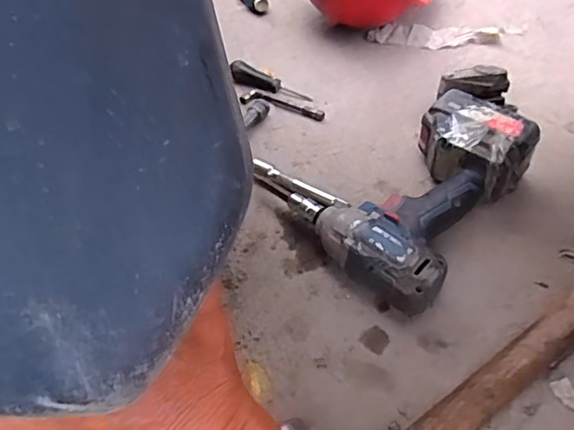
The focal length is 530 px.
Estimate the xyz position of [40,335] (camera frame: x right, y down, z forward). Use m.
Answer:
(-0.057, 0.028, 0.121)

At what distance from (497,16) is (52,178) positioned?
86.8cm

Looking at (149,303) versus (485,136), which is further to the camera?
(485,136)

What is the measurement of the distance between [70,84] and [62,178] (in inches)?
0.84

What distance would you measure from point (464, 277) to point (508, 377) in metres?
0.118

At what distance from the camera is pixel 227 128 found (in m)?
0.144

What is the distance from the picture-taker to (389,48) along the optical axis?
789 mm

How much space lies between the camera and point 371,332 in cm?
48.6

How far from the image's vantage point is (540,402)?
17.31 inches

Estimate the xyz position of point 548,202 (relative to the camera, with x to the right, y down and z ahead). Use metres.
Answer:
(0.284, -0.014, 0.581)

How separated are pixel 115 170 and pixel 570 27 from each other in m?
0.865

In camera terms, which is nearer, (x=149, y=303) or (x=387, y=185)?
(x=149, y=303)

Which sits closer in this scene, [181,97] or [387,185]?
[181,97]

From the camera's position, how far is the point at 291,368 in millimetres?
466

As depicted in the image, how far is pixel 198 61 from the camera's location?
0.447 ft

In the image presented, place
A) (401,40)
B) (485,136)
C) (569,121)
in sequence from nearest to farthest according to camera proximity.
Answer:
(485,136) → (569,121) → (401,40)

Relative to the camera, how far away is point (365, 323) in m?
0.493

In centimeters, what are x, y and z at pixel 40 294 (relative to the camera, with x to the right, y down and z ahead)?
(-5.6, 1.8, 11.9)

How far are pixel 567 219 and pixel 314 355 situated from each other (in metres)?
0.313

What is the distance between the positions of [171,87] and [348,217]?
0.386 meters

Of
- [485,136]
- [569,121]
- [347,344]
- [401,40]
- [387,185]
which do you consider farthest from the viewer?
[401,40]

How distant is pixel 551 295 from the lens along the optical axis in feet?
1.660

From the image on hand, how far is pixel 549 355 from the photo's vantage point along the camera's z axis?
0.445 m
